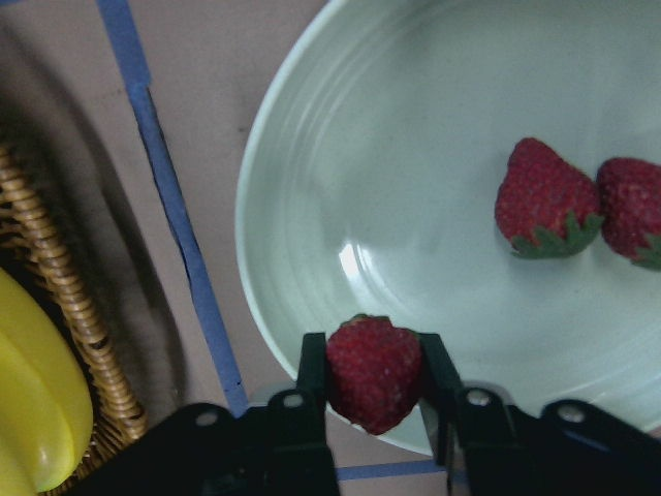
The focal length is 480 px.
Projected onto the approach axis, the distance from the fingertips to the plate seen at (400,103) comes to 0.016 meters.
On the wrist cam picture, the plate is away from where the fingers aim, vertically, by 0.083 meters up.
